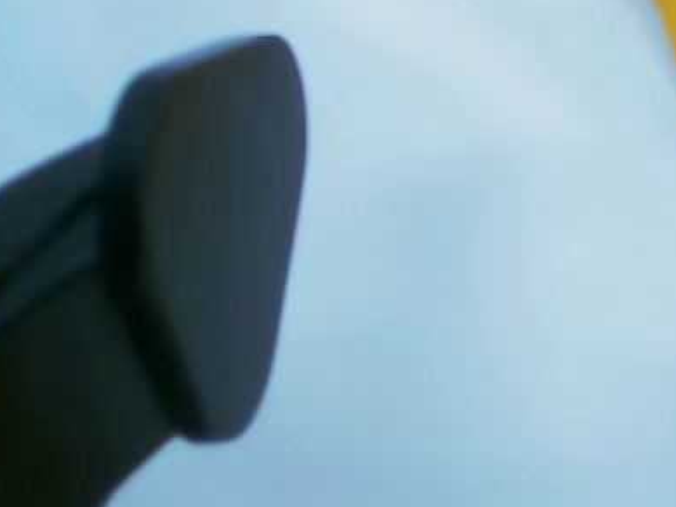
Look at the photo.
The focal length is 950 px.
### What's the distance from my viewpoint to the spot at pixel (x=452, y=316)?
About 255 millimetres.

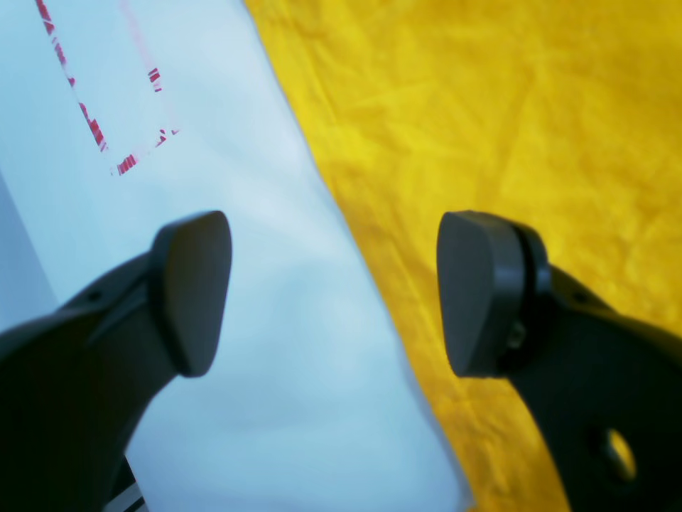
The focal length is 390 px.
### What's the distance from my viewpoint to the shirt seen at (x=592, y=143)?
About 153 millimetres.

